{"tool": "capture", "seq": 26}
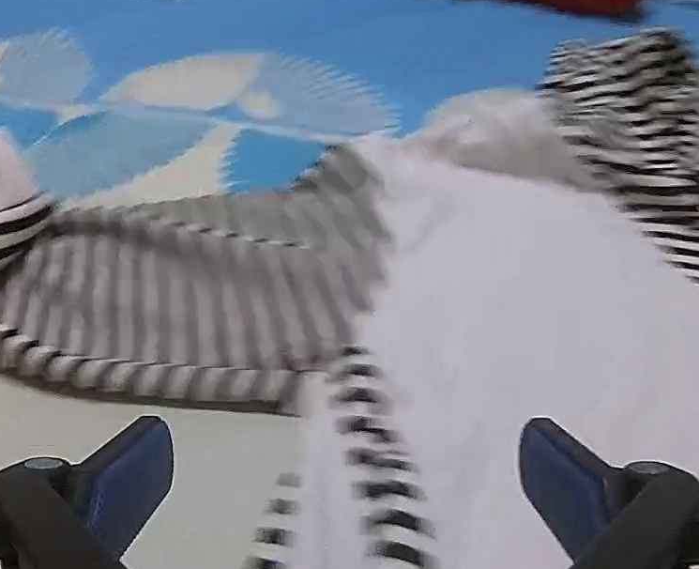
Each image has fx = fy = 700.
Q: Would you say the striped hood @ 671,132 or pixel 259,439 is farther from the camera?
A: The striped hood @ 671,132.
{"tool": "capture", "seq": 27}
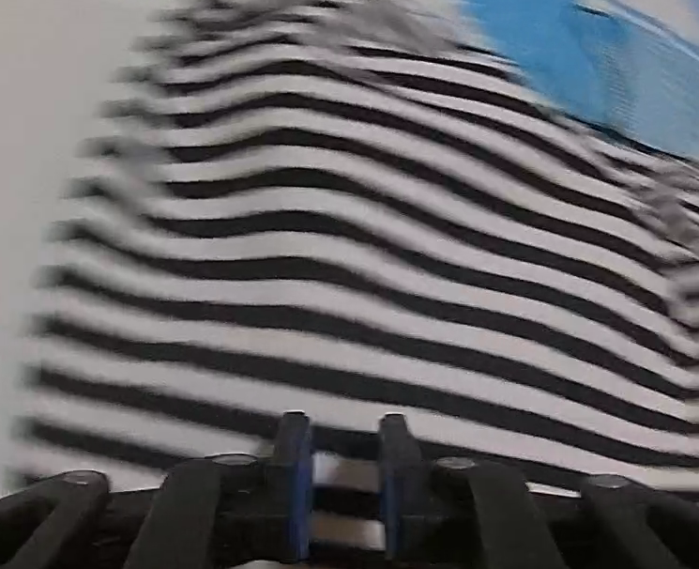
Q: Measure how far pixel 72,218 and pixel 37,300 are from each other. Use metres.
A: 0.036 m.
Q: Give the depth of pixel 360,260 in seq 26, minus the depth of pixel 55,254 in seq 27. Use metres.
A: 0.188 m.
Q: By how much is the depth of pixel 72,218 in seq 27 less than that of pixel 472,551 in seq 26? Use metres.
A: 0.041 m.
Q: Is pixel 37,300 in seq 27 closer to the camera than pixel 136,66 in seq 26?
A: Yes.
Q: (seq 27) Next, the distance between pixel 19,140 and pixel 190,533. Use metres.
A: 0.220 m.
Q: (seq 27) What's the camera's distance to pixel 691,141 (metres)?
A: 0.466 m.
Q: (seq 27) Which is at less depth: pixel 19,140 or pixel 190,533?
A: Pixel 190,533.
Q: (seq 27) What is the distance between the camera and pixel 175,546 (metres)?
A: 0.079 m.
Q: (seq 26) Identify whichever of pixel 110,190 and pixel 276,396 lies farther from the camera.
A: Pixel 110,190.
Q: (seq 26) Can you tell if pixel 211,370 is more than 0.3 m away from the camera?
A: Yes.
